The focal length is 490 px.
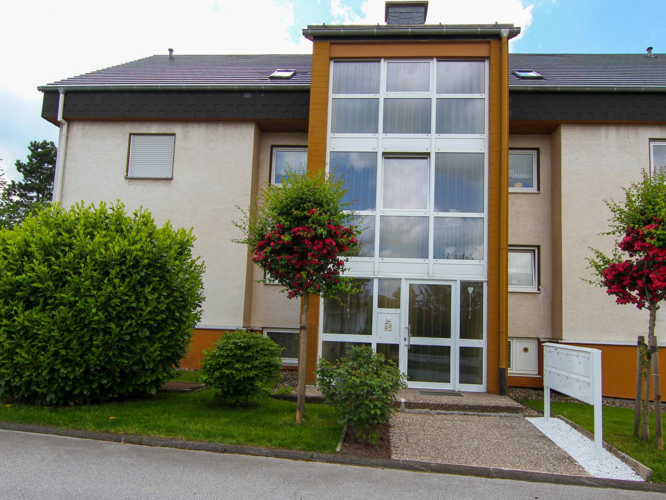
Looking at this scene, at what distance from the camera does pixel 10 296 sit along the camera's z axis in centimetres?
745

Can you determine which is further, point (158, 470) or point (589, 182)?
point (589, 182)

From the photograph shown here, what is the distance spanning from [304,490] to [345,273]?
607 centimetres

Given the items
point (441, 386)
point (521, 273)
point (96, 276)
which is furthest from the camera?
point (521, 273)

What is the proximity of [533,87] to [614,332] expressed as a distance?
586 cm

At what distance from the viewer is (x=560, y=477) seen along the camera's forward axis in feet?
18.0

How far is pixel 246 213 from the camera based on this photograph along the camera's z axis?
1200cm

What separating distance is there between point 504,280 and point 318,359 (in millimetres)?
4145

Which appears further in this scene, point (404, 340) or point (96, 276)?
point (404, 340)

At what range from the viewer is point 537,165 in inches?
483

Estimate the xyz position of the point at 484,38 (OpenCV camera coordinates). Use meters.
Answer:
(3.32, -4.62, 10.90)

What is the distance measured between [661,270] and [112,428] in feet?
24.6

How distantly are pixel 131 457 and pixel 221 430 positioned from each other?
1.19 meters

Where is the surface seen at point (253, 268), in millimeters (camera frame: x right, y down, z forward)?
(-1986, 478, 12408)

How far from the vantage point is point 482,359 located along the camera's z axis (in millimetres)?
9955

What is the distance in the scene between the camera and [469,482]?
533 cm

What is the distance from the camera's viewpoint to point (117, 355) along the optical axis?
7517 mm

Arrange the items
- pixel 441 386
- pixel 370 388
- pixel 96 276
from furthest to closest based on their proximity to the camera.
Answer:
pixel 441 386 → pixel 96 276 → pixel 370 388

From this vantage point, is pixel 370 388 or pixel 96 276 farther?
pixel 96 276

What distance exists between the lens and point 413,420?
780 cm

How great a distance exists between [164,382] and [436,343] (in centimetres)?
530

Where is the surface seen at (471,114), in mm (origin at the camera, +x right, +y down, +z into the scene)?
(3043, -2964, 10879)

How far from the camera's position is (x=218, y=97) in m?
12.5
